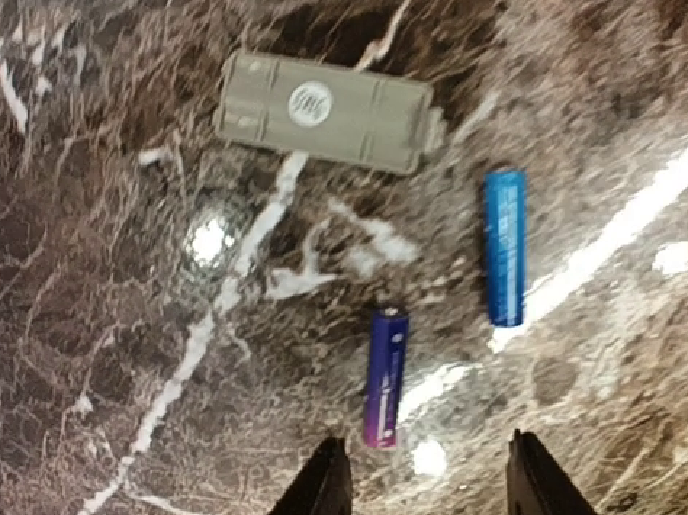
Operator: How far away along the pointing direction is the small grey battery cover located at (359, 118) from the gripper fingertips in centimetres? Number only.
Robot: 6.3
Operator: Side of the small grey battery cover with respect to the end effector: left or right?
Robot: left
